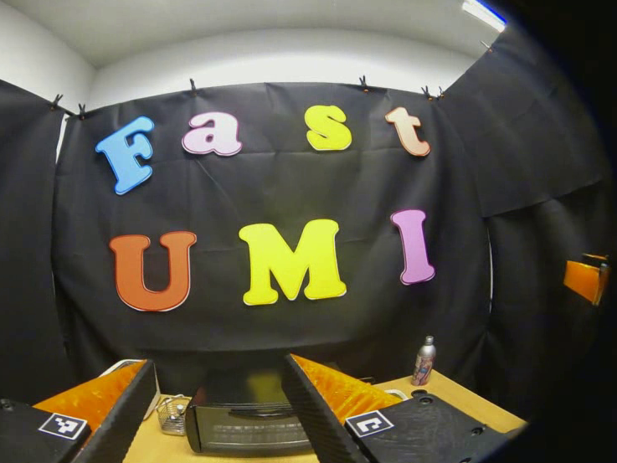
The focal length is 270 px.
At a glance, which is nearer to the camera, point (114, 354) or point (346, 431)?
point (346, 431)

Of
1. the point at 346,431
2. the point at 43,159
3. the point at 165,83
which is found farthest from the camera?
the point at 165,83

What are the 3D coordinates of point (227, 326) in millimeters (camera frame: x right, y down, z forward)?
(-238, 337, 757)

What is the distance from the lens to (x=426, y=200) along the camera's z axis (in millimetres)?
958

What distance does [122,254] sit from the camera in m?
0.722

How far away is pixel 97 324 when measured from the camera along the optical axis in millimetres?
642

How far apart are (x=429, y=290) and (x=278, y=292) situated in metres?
0.549

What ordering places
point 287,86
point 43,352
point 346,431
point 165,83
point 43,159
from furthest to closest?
point 165,83 > point 287,86 > point 43,159 > point 43,352 > point 346,431

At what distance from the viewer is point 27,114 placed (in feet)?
1.550

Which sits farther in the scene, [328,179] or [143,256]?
[328,179]

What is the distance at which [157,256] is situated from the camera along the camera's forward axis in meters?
0.760

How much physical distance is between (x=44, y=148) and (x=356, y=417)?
1.169 metres

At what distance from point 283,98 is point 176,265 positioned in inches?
34.96

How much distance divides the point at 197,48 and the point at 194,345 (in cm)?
209.8

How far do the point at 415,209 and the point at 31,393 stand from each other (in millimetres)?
1520

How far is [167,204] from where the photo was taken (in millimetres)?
812

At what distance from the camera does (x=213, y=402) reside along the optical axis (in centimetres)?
36.0

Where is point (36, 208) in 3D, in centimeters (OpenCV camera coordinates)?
(-87.9, -10.9, 54.0)

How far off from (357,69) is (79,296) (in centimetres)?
180.2

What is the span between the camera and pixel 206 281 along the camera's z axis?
0.784 metres

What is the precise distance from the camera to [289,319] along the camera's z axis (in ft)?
2.638

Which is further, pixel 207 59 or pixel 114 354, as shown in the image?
pixel 207 59

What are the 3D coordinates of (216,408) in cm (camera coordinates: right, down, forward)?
(-12.8, 34.2, 34.3)
